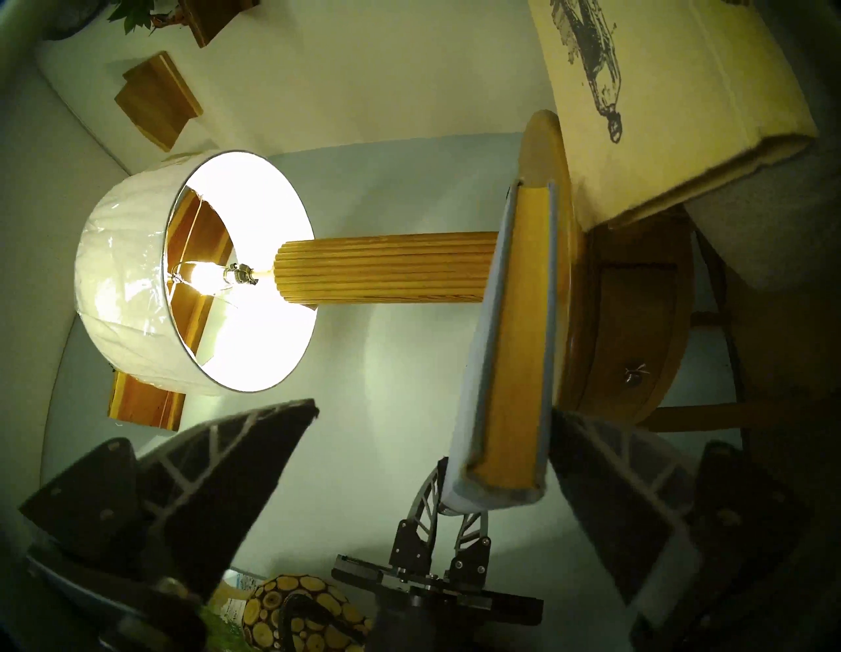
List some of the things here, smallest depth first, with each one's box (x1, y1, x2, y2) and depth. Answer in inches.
wooden wall shelf: [108, 190, 233, 431]; 29.2 in
wooden wall shelf: [115, 52, 203, 152]; 35.5 in

